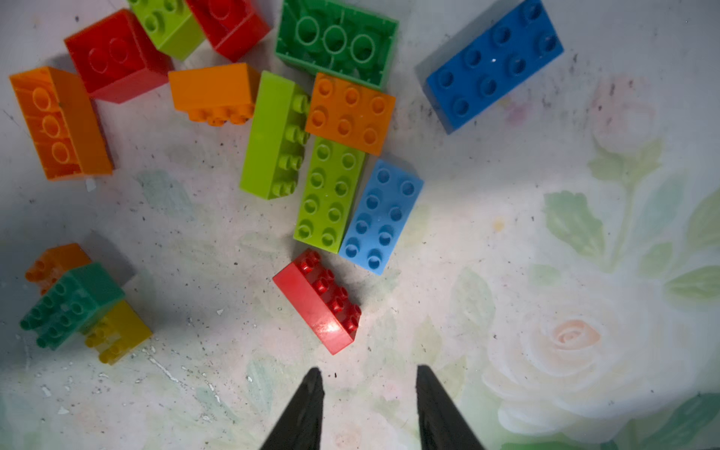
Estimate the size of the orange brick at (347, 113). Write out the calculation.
Physical size ≈ 4.7 cm
Opposite edges: (311, 102), (388, 126)
Size in pixels = sqrt((388 - 311)^2 + (126 - 102)^2) = 81 px
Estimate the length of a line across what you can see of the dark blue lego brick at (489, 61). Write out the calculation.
Physical size ≈ 3.2 cm
Opposite edges: (474, 40), (511, 89)
Size in pixels = sqrt((511 - 474)^2 + (89 - 40)^2) = 61 px
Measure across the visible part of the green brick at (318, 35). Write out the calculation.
Physical size ≈ 6.5 cm
Opposite edges: (279, 26), (392, 54)
Size in pixels = sqrt((392 - 279)^2 + (54 - 26)^2) = 116 px
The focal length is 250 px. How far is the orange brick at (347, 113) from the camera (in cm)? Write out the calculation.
Depth = focal length * physical size / size in pixels = 250 * 4.7 / 81 = 14.5 cm
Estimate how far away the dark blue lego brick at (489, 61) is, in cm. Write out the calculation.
Depth = focal length * physical size / size in pixels = 250 * 3.2 / 61 = 13.1 cm
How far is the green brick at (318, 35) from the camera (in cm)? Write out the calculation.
Depth = focal length * physical size / size in pixels = 250 * 6.5 / 116 = 14.0 cm
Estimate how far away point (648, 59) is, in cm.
14.3
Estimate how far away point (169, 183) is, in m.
0.199
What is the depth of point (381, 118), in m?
0.147
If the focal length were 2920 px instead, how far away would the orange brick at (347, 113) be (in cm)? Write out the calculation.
Depth = focal length * physical size / size in pixels = 2920 * 4.7 / 81 = 169.4 cm
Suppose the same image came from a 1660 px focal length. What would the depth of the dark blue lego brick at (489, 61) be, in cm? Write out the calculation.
Depth = focal length * physical size / size in pixels = 1660 * 3.2 / 61 = 87.1 cm
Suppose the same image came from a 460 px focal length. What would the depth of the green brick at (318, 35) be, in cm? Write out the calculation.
Depth = focal length * physical size / size in pixels = 460 * 6.5 / 116 = 25.8 cm
